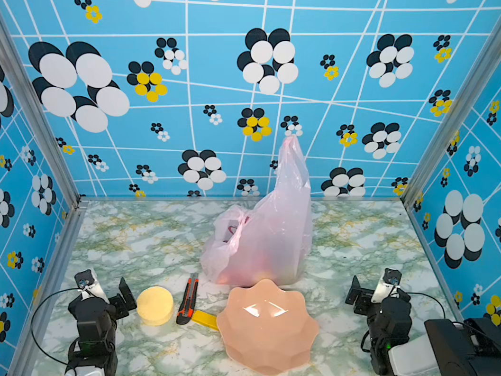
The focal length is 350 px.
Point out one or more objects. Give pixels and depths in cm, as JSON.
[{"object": "pink plastic bag", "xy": [266, 241], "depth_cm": 90.1}, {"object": "yellow flat piece", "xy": [202, 318], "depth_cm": 93.8}, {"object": "pink scalloped fruit plate", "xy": [265, 327], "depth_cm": 92.7}]
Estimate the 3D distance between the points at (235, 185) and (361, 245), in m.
0.467
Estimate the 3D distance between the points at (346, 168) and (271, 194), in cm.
46.4
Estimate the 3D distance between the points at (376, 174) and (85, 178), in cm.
100.0
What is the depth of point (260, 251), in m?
0.909
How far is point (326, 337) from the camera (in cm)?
91.1
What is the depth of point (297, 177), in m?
0.834
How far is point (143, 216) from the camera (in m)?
1.176
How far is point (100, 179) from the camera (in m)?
1.216
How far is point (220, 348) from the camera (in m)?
0.895
